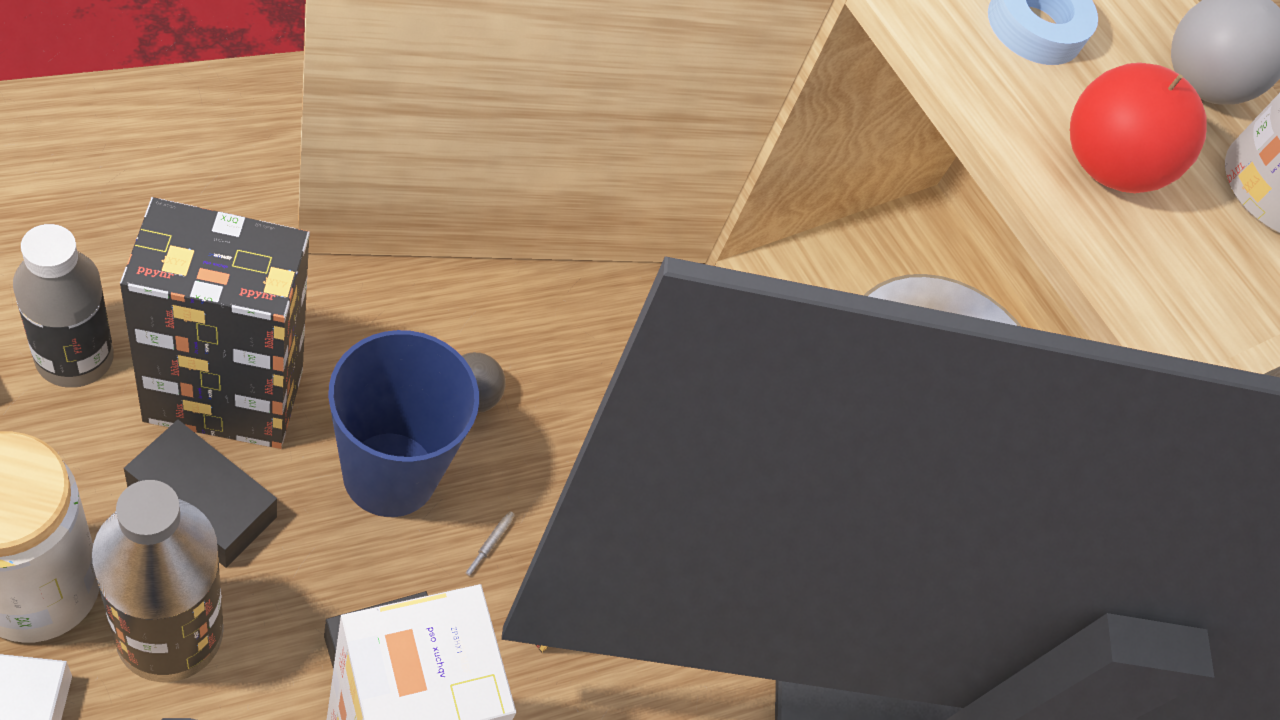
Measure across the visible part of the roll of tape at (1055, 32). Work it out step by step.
True span: about 5.8 cm
Edge pixels: (994, 32), (1093, 32)
Span in the image = 1093 - 994 = 99 px
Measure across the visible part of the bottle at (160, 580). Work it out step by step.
True span: about 6.2 cm
Edge pixels: (98, 585), (219, 576)
Span in the image = sqrt((219 - 98)^2 + (585 - 576)^2) = 121 px
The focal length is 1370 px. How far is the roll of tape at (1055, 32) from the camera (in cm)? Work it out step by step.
Depth = focal length * true span / span in the image = 1370 * 5.8 / 99 = 80.3 cm
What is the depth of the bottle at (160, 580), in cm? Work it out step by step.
Depth = focal length * true span / span in the image = 1370 * 6.2 / 121 = 70.2 cm
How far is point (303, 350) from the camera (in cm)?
93.3
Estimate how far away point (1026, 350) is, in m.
0.488
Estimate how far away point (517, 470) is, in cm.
95.9
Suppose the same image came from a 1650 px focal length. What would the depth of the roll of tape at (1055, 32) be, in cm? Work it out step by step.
Depth = focal length * true span / span in the image = 1650 * 5.8 / 99 = 96.7 cm
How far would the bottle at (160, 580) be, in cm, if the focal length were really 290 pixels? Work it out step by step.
Depth = focal length * true span / span in the image = 290 * 6.2 / 121 = 14.9 cm
